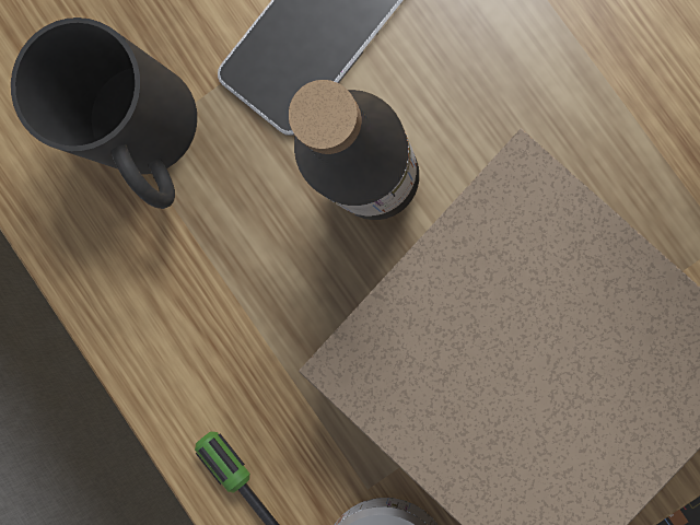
1. Camera-wise, the point at <296, 6> or the box at <538, 356>, which is closer?
the box at <538, 356>
2. please estimate depth for the point at <317, 383>
55.2 centimetres
3. What's the camera depth reading for the screwdriver at <230, 471>?
62.7 centimetres
4. The mug at <94, 95> and the screwdriver at <230, 471>: distance?
27.3 centimetres
